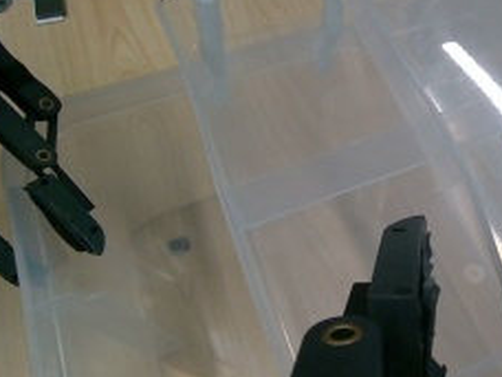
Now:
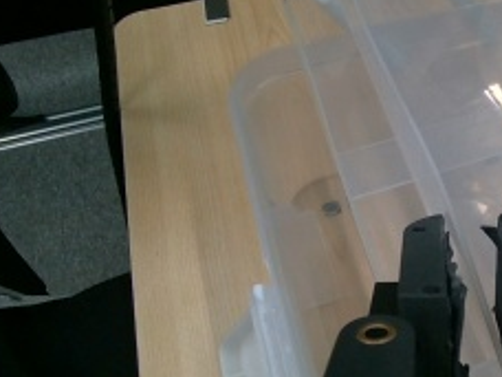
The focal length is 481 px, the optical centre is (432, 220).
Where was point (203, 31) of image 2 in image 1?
[33, 33]
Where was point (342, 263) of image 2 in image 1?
[187, 307]
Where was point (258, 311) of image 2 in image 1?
out of view
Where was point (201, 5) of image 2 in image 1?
out of view
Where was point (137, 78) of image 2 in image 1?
out of view
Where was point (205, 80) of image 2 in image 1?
hidden
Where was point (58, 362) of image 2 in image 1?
out of view
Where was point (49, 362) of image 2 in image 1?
out of view
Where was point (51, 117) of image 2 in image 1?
out of view
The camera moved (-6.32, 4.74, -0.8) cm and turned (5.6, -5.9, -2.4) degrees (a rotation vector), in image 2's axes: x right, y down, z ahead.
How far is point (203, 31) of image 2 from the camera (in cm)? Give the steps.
Match in image 1: (33, 33)
Lens distortion: small
Without the rotation = (33, 33) rotated by (-5.6, 5.9, 2.4) degrees = (127, 83)
Shift in x = 127 - 203 = -76 px
Pixels from centre = 127 - 432 = -305 px
Depth = (focal length * move right - pixels from centre * move ahead) / shift = (481 * (-6.32) - (-305) * (-0.8)) / (-76) = (-3039.92 - 244) / (-76) = -3283.92 / (-76) = 43.2 cm
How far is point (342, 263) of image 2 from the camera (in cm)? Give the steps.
Match in image 1: (187, 307)
Lens distortion: small
Without the rotation = (187, 307) rotated by (-5.6, 5.9, 2.4) degrees = (238, 342)
Shift in x = 238 - 342 = -104 px
Pixels from centre = 238 - 432 = -194 px
Depth = (focal length * move right - pixels from centre * move ahead) / shift = (481 * (-6.32) - (-194) * (-0.8)) / (-104) = (-3039.92 - 155.2) / (-104) = -3195.12 / (-104) = 30.7 cm
